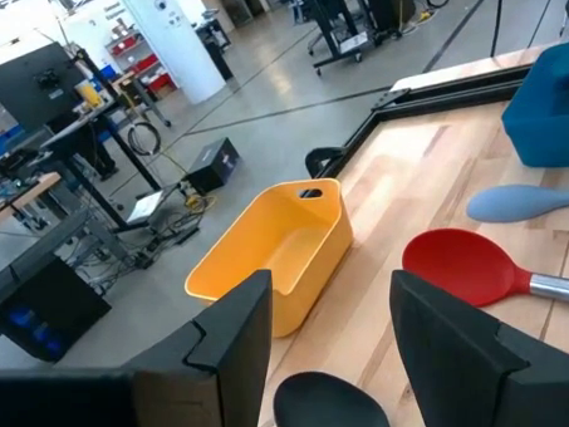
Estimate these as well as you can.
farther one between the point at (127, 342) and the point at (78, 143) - the point at (78, 143)
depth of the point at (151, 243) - 3.2 m
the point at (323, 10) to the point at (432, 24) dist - 1.1 m
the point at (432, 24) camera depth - 4.0 m
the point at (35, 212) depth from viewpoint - 2.8 m
